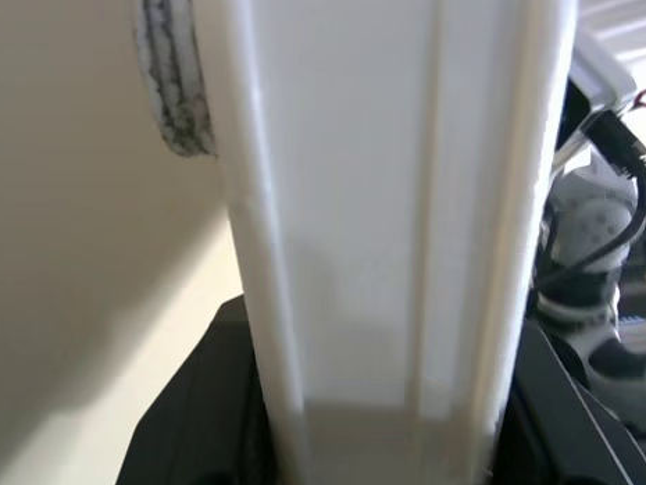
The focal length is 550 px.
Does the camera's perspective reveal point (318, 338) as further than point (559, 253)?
No

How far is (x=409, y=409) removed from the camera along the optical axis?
0.200ft

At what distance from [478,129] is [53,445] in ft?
0.303

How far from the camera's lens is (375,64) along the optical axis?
0.174 feet

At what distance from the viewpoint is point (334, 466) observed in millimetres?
65

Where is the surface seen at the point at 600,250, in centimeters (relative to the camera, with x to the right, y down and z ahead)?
(15.1, 0.5, 29.8)

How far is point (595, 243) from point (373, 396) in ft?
0.931

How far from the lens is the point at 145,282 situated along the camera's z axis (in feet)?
0.443

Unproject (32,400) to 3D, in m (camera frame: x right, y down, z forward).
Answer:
(-0.053, 0.029, 0.097)

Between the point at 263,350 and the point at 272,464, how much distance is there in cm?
2.0

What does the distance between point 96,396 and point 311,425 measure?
0.224 feet

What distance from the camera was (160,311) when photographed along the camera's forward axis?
13.8 centimetres

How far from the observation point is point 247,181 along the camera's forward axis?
0.183 feet

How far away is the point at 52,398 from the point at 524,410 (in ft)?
0.277

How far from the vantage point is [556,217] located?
0.305m

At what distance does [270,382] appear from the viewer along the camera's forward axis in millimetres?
61

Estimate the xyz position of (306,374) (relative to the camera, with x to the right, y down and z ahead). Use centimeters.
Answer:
(-0.2, 1.5, 6.0)

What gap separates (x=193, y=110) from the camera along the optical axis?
0.189 feet

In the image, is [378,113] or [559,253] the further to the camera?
[559,253]
